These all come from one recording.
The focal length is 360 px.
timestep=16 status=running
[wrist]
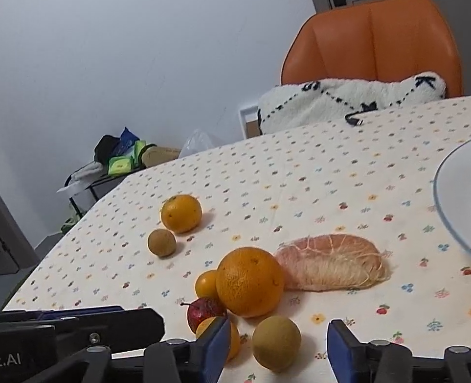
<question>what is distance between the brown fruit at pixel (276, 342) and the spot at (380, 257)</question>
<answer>0.080 m</answer>
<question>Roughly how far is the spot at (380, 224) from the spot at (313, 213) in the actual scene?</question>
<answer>0.060 m</answer>
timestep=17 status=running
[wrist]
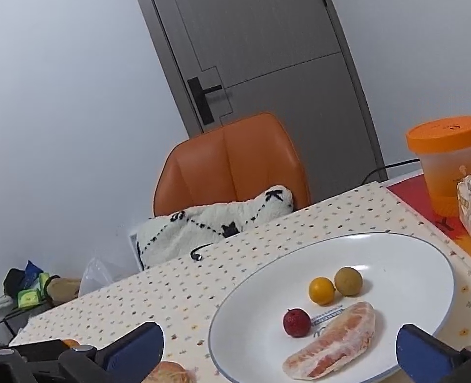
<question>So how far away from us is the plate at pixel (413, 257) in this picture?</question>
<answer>0.274 m</answer>
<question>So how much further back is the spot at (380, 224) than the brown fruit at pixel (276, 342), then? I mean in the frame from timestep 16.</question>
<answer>0.077 m</answer>
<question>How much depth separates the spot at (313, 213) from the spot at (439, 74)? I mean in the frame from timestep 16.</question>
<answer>0.366 m</answer>
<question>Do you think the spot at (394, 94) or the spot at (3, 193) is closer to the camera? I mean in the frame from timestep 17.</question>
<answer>The spot at (394, 94)</answer>
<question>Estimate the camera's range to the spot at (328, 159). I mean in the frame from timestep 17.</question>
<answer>1.724 m</answer>
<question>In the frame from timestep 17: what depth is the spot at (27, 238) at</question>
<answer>1.761 m</answer>
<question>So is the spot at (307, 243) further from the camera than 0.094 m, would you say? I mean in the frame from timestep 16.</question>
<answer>Yes</answer>
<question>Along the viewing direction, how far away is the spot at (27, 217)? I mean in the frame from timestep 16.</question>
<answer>2.414 m</answer>
